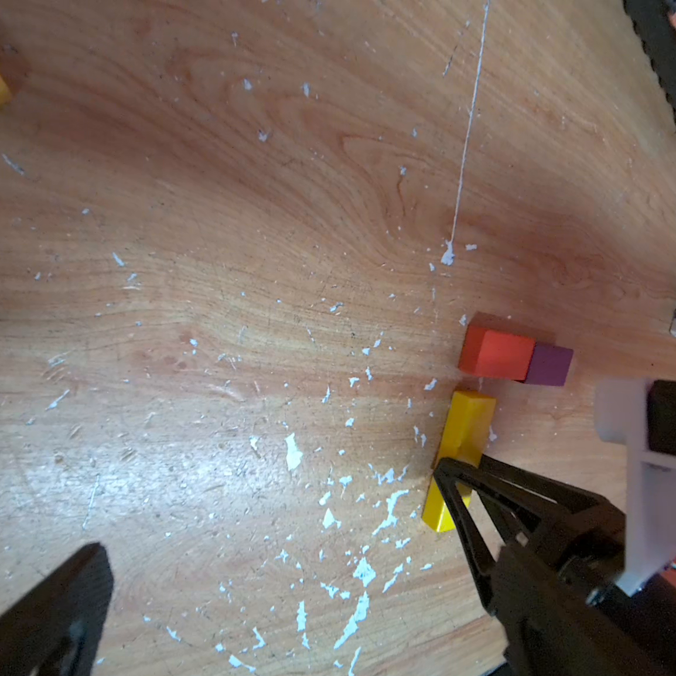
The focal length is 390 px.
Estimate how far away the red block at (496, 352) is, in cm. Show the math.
Real span: about 2.8 cm
Edge pixels: (491, 377), (501, 332)
Span in pixels = sqrt((501 - 491)^2 + (377 - 332)^2) = 46 px
Depth = focal length * real span / span in pixels = 390 * 2.8 / 46 = 23.7 cm
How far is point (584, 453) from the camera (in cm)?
39.7
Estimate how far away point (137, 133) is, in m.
0.14
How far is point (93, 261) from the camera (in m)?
0.14
